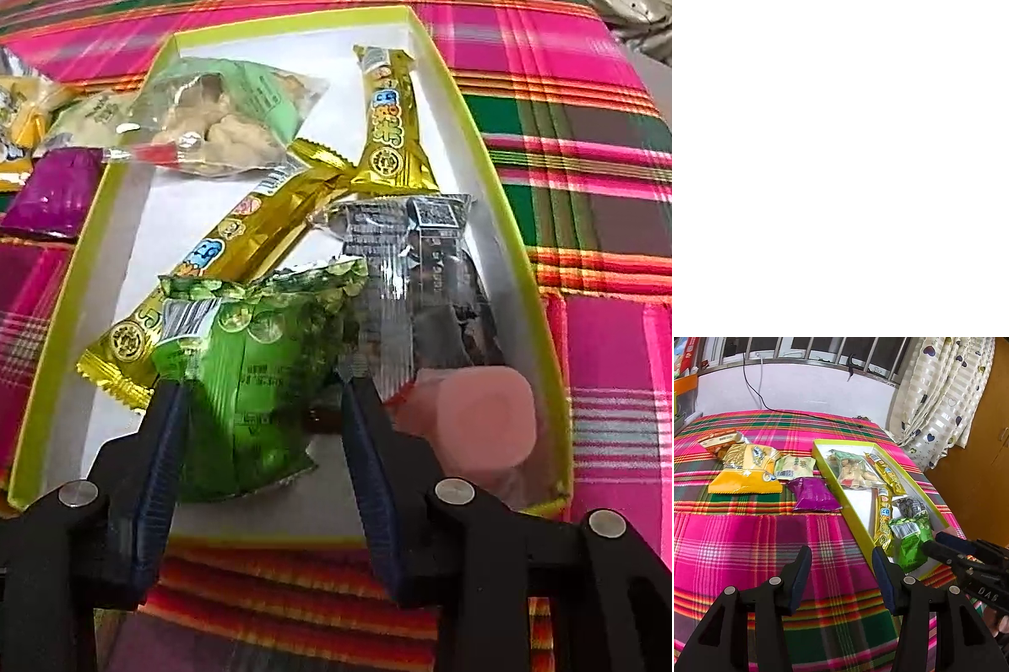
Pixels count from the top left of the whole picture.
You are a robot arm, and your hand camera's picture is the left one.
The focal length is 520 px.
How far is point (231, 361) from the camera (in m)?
0.130
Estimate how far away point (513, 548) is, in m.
0.062
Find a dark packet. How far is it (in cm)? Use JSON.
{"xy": [423, 275], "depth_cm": 15.8}
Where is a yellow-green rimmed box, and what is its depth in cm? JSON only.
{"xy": [59, 327], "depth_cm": 16.8}
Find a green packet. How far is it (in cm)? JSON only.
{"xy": [252, 351], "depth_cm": 13.0}
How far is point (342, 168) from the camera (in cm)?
21.4
